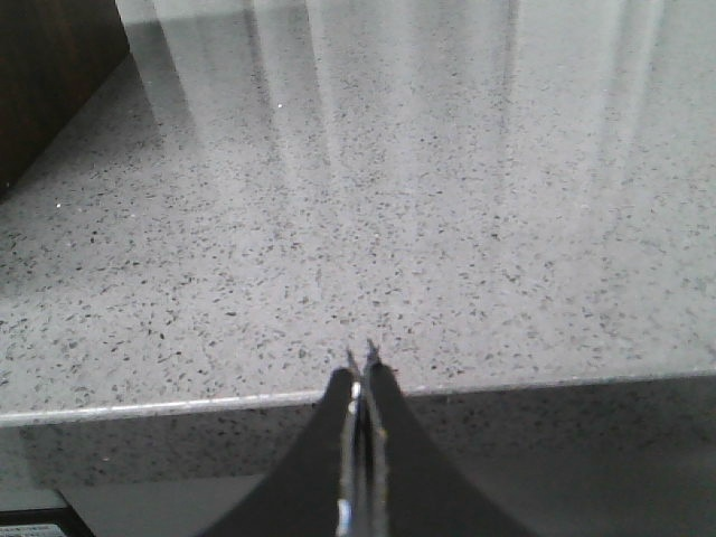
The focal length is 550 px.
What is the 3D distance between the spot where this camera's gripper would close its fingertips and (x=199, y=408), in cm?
7.1

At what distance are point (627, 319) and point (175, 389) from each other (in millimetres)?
146

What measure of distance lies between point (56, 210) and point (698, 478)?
0.287 metres

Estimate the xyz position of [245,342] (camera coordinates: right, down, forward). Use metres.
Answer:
(-0.039, 0.029, 0.185)

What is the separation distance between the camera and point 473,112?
31.8 cm

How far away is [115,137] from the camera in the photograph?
1.078 ft

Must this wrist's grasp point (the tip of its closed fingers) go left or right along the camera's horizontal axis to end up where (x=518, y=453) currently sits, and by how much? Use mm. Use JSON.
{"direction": "right", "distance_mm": 49}

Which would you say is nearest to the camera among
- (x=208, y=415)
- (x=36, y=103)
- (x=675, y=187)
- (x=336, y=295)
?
(x=208, y=415)

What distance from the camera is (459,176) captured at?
0.262 m

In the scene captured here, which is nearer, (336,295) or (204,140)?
(336,295)

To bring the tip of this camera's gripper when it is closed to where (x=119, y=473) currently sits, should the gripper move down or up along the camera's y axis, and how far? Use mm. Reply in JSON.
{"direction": "down", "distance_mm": 39}

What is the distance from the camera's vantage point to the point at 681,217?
22.1 cm

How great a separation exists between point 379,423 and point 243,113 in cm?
29.1

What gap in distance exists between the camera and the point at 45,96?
0.326 m

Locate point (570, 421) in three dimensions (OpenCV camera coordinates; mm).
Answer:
(63, 50, 168)

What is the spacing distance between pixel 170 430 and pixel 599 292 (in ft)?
0.486

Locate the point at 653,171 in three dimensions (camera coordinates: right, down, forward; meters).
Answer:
(0.132, -0.039, 0.250)

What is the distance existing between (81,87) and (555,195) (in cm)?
31.4

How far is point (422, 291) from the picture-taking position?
19.9cm

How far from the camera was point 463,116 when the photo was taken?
12.39 inches

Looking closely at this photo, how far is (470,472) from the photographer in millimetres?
180

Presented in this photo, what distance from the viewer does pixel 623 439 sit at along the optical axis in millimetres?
172

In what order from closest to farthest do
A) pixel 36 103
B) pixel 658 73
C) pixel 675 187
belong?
pixel 675 187, pixel 36 103, pixel 658 73

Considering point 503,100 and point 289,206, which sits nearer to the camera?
point 289,206

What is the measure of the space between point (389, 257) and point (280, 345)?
0.191 ft

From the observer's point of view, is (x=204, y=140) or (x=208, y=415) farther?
(x=204, y=140)

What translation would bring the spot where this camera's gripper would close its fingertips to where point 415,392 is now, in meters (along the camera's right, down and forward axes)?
(0.015, 0.009, 0.047)
